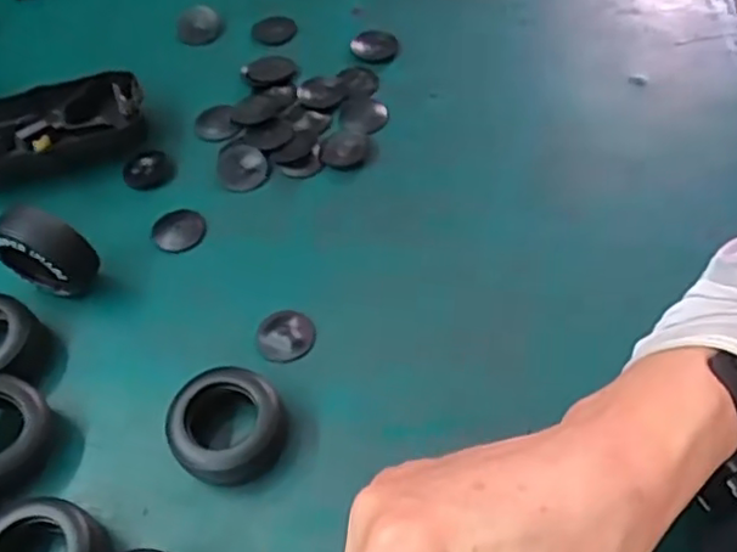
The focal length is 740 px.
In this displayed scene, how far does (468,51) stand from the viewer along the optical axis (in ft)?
1.54

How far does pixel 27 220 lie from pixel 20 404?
85mm

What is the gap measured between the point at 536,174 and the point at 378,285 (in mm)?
111

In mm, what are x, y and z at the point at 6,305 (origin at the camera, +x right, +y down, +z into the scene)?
(-173, 15, 361)

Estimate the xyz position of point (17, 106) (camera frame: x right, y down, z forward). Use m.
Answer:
(-0.197, -0.095, 0.431)

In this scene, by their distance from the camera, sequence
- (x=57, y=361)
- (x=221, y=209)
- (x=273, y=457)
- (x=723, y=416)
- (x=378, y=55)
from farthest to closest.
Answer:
(x=378, y=55) > (x=221, y=209) > (x=57, y=361) > (x=273, y=457) > (x=723, y=416)

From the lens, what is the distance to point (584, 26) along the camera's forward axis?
0.47 meters

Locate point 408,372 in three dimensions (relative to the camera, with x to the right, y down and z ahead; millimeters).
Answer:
(19, 45, 342)

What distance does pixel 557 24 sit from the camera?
1.534ft

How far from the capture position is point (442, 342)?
1.153 ft

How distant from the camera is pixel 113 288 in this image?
387mm

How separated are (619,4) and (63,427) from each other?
0.41 meters

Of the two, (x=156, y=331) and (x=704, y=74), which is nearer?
(x=156, y=331)

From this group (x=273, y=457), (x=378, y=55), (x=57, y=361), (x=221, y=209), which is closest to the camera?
(x=273, y=457)

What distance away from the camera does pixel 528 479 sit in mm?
213

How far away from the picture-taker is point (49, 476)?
0.33m

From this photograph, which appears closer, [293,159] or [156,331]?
[156,331]

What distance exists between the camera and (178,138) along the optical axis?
439mm

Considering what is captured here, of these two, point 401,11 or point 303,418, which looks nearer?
point 303,418

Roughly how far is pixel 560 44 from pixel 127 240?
11.05 inches

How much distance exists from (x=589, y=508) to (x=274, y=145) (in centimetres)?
28.6

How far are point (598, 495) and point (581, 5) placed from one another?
0.36 meters

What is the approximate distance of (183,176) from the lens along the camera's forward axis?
42.3 centimetres
